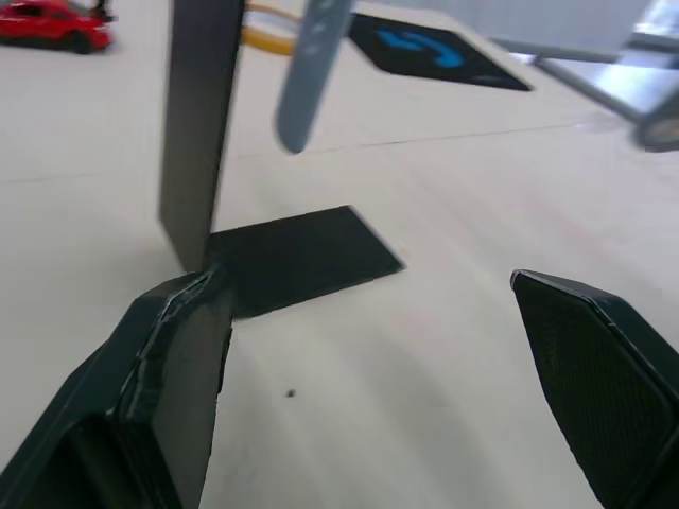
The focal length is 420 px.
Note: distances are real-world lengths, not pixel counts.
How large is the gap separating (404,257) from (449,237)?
0.133 feet

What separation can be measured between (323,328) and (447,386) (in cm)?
5.5

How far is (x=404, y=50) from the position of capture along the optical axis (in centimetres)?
49.9

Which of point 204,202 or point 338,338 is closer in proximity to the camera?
point 204,202

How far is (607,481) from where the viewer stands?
67 mm

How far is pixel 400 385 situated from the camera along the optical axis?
0.165 m

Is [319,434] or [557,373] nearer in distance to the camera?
[557,373]

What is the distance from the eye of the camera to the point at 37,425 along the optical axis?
5.5 cm

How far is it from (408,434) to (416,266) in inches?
3.70

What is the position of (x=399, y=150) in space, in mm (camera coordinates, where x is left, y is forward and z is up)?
(-45, 311, 79)

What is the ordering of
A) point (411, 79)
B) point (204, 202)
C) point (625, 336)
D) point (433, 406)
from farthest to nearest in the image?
point (411, 79) > point (433, 406) > point (204, 202) > point (625, 336)

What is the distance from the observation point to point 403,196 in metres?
0.268

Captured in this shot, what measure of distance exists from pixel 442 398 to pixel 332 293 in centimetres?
6.5

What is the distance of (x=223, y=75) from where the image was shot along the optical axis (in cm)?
9.9

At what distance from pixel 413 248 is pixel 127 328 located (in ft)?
0.605

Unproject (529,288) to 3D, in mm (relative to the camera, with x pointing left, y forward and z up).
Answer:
(-41, 89, -7)

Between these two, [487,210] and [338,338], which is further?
[487,210]

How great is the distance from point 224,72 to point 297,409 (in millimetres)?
110

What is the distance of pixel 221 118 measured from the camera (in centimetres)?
10.4

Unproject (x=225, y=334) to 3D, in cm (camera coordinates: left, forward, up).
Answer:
(2.5, 9.2, -1.7)

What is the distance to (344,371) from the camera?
0.164m

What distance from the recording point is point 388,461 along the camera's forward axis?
14.2 centimetres

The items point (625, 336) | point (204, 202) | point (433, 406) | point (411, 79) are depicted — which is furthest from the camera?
point (411, 79)
